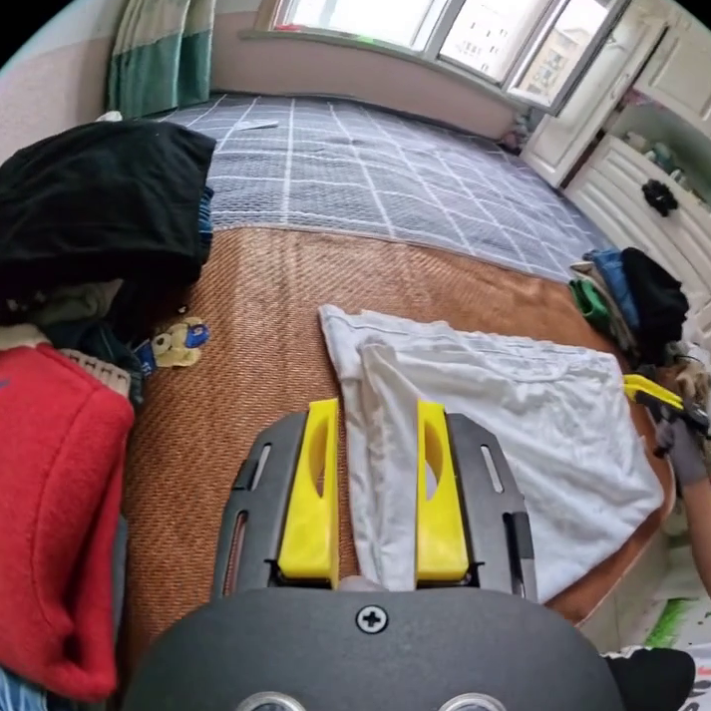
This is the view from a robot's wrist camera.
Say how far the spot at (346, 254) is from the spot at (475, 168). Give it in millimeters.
approx 1994 millimeters
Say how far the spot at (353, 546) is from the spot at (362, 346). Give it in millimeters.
approx 406 millimeters
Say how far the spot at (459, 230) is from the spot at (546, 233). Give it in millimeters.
approx 983 millimeters
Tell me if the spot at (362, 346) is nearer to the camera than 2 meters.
yes
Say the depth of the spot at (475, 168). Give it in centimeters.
Estimated at 196.2 centimeters.
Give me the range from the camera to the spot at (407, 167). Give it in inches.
Close to 58.5 inches.
